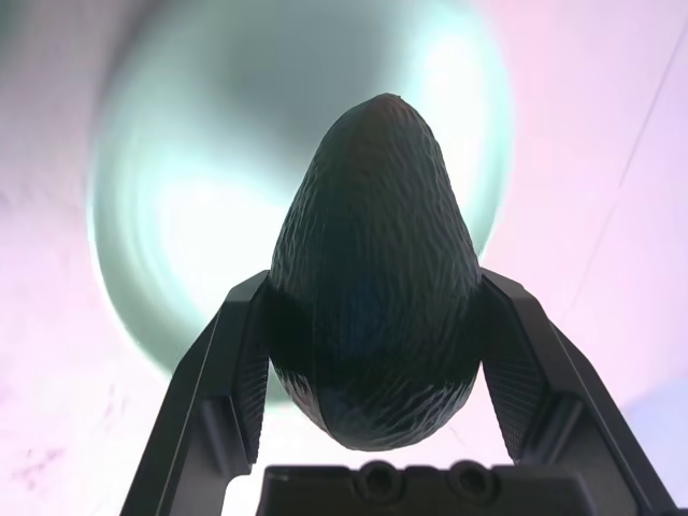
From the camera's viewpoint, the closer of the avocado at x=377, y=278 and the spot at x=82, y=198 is the avocado at x=377, y=278.
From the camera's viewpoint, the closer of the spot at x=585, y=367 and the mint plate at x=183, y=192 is the spot at x=585, y=367.
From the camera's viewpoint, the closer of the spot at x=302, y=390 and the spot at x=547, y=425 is the spot at x=547, y=425.
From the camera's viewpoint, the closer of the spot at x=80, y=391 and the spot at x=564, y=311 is the spot at x=80, y=391.
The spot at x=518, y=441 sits 88 millimetres from the camera.
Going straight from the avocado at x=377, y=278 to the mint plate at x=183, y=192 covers 102 millimetres.
